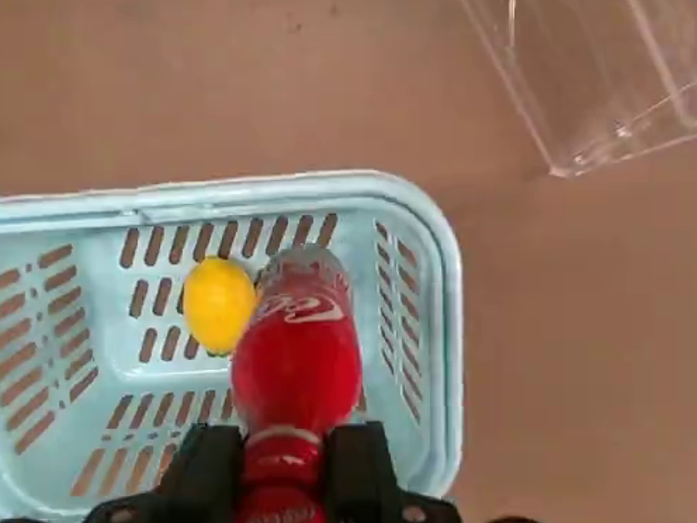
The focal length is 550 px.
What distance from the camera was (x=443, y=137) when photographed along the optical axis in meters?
0.468

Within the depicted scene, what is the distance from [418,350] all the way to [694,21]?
0.356 meters

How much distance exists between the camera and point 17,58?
1.414 feet

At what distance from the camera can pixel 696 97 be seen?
0.471 meters

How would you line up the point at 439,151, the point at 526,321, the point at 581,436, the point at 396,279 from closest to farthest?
1. the point at 396,279
2. the point at 439,151
3. the point at 526,321
4. the point at 581,436

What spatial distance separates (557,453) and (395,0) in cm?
45.7

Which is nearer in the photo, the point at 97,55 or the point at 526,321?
the point at 97,55

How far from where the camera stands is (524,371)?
53.2cm

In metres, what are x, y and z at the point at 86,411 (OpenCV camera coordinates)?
(-0.221, 0.126, 0.443)

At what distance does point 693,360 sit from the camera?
21.20 inches

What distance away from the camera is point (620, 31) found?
0.455 m

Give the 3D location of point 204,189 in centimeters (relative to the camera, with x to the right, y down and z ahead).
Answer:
(-7.8, -3.9, 29.1)

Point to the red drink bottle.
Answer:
(298, 357)

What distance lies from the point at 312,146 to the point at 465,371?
0.845 feet

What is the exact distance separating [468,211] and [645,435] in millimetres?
304

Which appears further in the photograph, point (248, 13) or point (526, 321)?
point (526, 321)

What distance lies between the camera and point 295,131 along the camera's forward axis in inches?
18.08

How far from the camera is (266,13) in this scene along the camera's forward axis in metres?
0.434
